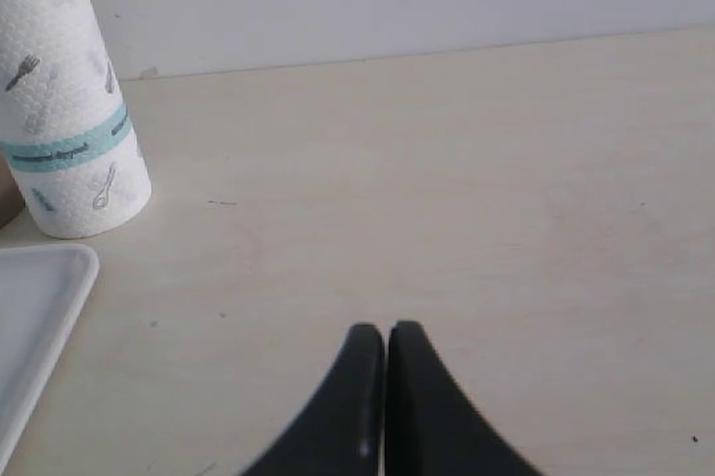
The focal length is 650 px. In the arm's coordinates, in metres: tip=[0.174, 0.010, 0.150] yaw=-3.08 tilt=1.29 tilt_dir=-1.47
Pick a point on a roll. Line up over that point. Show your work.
Roll: pixel (61, 90)
Where the gripper would land: below the image
Offset right in the image ≈ -0.206 m
Offset up in the image ≈ 0.281 m
Image right, in the arm's axes = (cos(yaw), sin(yaw)) = (cos(-3.08), sin(-3.08)) = (-0.998, -0.062)
Image up, in the arm's axes = (-sin(yaw), cos(yaw)) = (0.062, -0.998)
Move = offset right × image right + offset up × image up = -0.206 × (-0.998, -0.062) + 0.281 × (0.062, -0.998) = (0.223, -0.268) m
New position = tip + move = (0.174, 0.010) + (0.223, -0.268) = (0.397, -0.258) m
Length of the move = √(0.223² + (-0.268)²) = 0.349 m
Lined up to begin with (within 0.02 m)? 0.349 ≥ 0.02, so no
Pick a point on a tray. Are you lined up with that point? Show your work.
Tray: pixel (8, 344)
Where the gripper would land: below the image
Offset right in the image ≈ -0.236 m
Offset up in the image ≈ 0.174 m
Image right, in the arm's axes = (cos(yaw), sin(yaw)) = (cos(-3.08), sin(-3.08)) = (-0.998, -0.062)
Image up, in the arm's axes = (-sin(yaw), cos(yaw)) = (0.062, -0.998)
Move = offset right × image right + offset up × image up = -0.236 × (-0.998, -0.062) + 0.174 × (0.062, -0.998) = (0.246, -0.159) m
New position = tip + move = (0.174, 0.010) + (0.246, -0.159) = (0.420, -0.149) m
Length of the move = √(0.246² + (-0.159)²) = 0.293 m
Lined up (within 0.02 m)? 0.293 ≥ 0.02, so no
